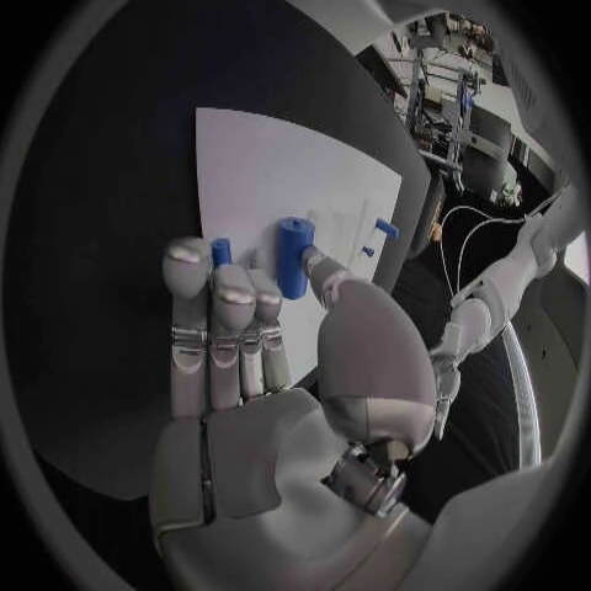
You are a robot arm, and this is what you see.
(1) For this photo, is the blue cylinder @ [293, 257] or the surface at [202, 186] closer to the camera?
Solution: The surface at [202, 186]
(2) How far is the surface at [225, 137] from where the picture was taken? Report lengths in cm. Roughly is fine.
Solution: 9 centimetres
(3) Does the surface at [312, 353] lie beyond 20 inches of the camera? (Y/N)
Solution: N
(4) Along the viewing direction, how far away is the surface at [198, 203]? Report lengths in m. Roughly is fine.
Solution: 0.10 metres
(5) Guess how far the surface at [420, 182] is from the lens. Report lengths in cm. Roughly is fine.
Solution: 38 centimetres
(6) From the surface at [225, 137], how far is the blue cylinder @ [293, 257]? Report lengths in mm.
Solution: 96 millimetres
